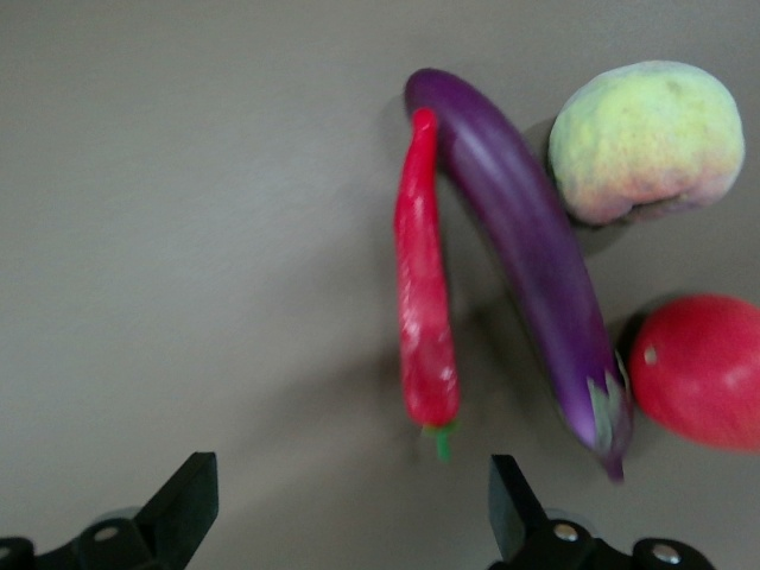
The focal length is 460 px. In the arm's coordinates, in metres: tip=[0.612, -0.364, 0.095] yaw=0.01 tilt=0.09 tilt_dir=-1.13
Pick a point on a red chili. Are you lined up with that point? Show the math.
Red chili: at (429, 367)
Spot straight below the gripper: (359, 366)
Gap right in the picture ≈ 0.038 m
Gap up in the picture ≈ 0.006 m
Picture right, in the arm's axes = (cos(yaw), sin(yaw)) = (cos(0.01), sin(0.01)) = (1.000, 0.010)
Picture up, in the arm's axes = (-sin(yaw), cos(yaw)) = (-0.010, 1.000)
Move = gap right × picture right + gap up × picture up = 0.038 × (1.000, 0.010) + 0.006 × (-0.010, 1.000) = (0.038, 0.006) m
Target = tip + move = (0.612, -0.364) + (0.038, 0.006) = (0.650, -0.358) m
Length of the move = √(0.038² + 0.006²) = 0.038 m
Lined up (within 0.02 m)? 0.038 ≥ 0.02, so no
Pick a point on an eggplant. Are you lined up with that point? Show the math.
Eggplant: at (492, 165)
Spot straight below the gripper: (359, 366)
Gap right in the picture ≈ 0.067 m
Gap up in the picture ≈ 0.108 m
Picture right, in the arm's axes = (cos(yaw), sin(yaw)) = (cos(0.01), sin(0.01)) = (1.000, 0.010)
Picture up, in the arm's axes = (-sin(yaw), cos(yaw)) = (-0.010, 1.000)
Move = gap right × picture right + gap up × picture up = 0.067 × (1.000, 0.010) + 0.108 × (-0.010, 1.000) = (0.066, 0.109) m
Target = tip + move = (0.612, -0.364) + (0.066, 0.109) = (0.678, -0.255) m
Length of the move = √(0.066² + 0.109²) = 0.127 m
Lined up (within 0.02 m)? 0.127 ≥ 0.02, so no
